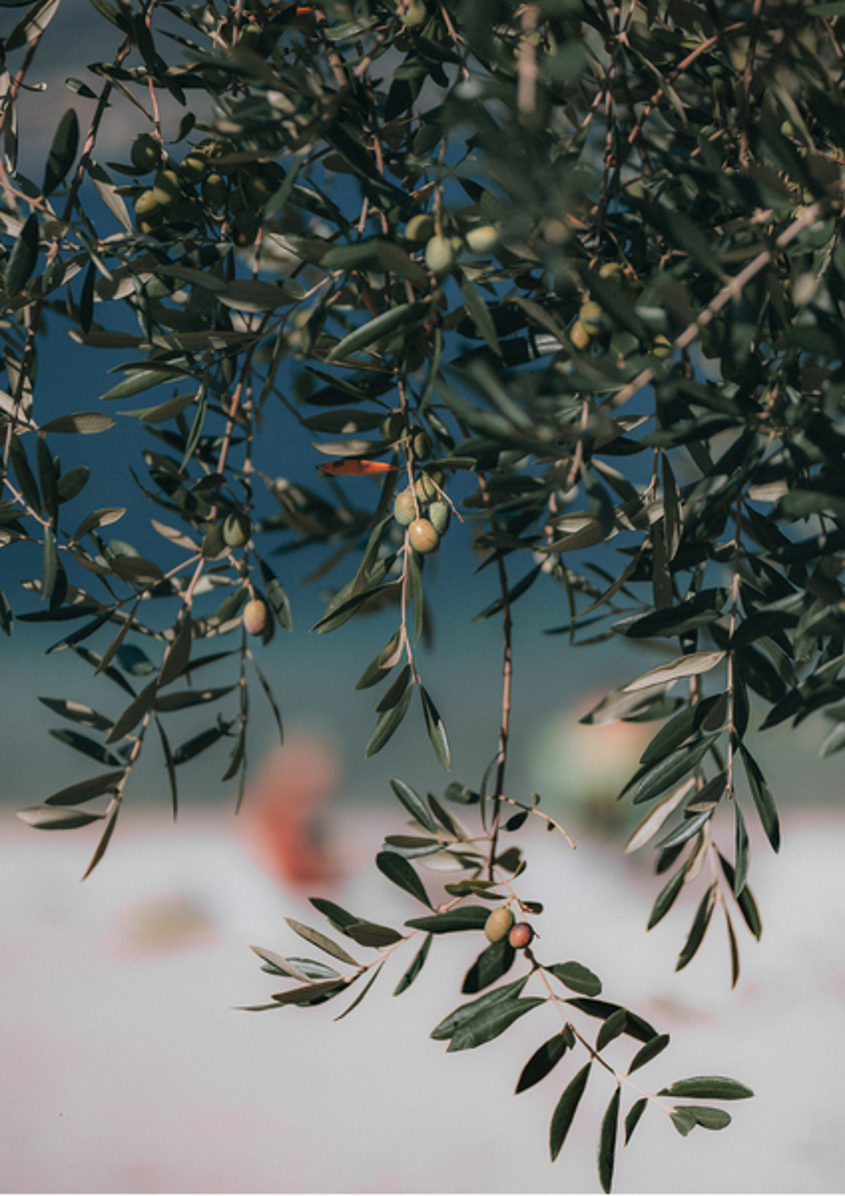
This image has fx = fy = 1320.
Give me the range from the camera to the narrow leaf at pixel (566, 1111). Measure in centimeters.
67.3
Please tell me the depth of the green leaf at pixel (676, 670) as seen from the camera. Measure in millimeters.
676
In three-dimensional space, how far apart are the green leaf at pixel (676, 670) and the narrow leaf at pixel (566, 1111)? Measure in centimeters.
23.1
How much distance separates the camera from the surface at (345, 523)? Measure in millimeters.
895
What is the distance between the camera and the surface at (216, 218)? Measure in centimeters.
73.8
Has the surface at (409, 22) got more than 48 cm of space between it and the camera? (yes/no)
Yes.
